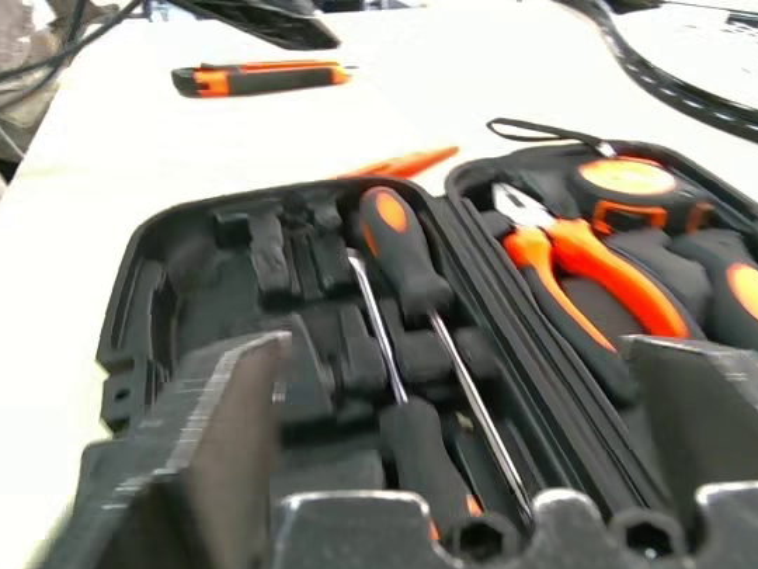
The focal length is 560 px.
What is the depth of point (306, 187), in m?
0.28
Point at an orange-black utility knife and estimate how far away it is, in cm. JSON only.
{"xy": [257, 79], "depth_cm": 44.7}
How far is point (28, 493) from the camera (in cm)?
18.6
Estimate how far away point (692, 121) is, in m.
0.41
